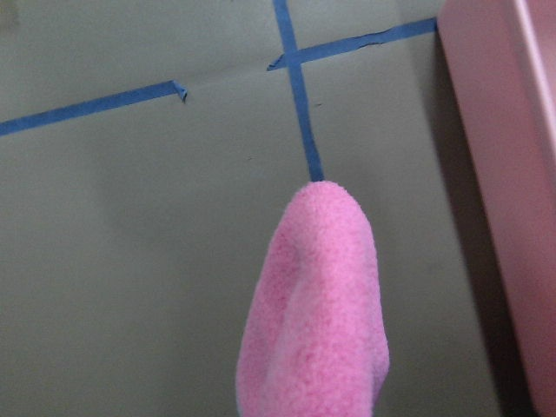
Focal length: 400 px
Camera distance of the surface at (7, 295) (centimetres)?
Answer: 30.0 cm.
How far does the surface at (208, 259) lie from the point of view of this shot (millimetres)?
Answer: 295 mm.
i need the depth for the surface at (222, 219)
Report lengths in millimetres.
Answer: 295 mm.
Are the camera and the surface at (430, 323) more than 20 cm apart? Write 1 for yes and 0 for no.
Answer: 1
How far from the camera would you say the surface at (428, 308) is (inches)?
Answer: 11.4 in.
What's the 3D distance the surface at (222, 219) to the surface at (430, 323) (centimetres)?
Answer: 16.8 cm.
